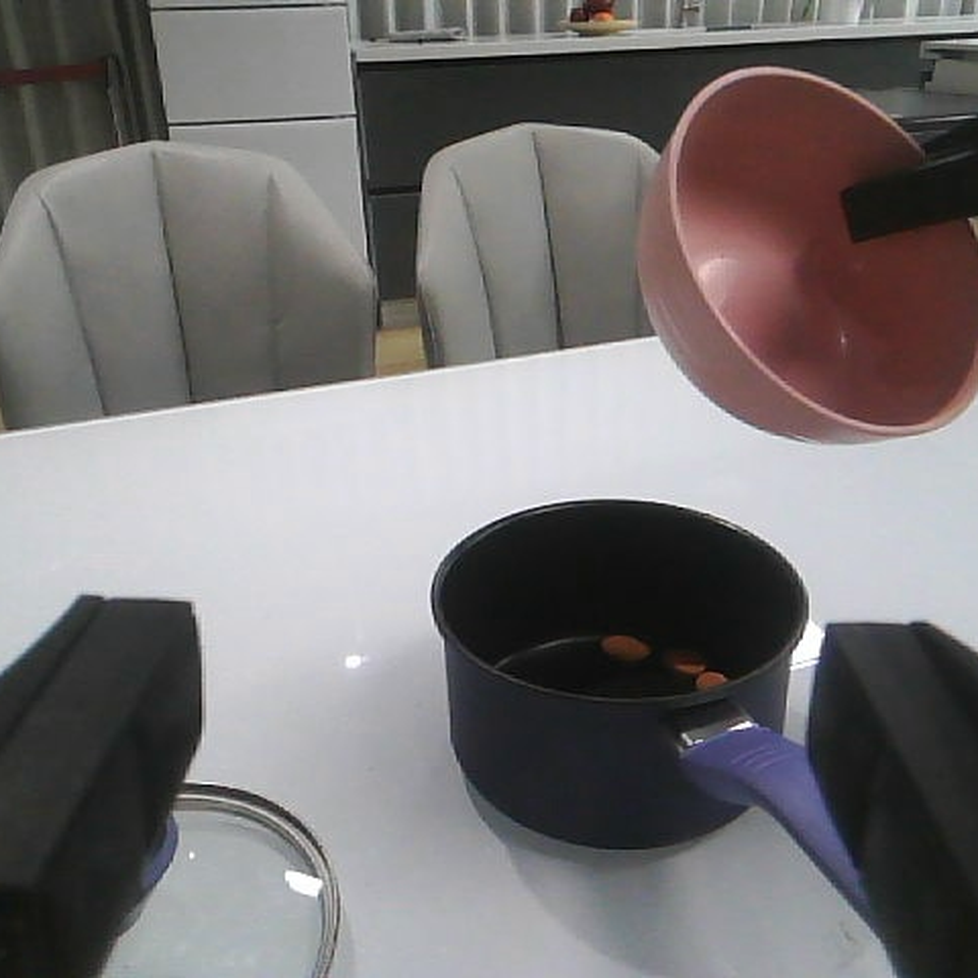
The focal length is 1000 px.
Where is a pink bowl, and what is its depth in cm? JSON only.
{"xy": [822, 337], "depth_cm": 37.1}
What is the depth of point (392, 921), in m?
0.396
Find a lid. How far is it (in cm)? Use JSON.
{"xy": [241, 905], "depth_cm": 40.5}
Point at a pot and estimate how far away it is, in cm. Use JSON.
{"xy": [595, 748], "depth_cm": 39.3}
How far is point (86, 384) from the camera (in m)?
1.272
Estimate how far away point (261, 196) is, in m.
1.321
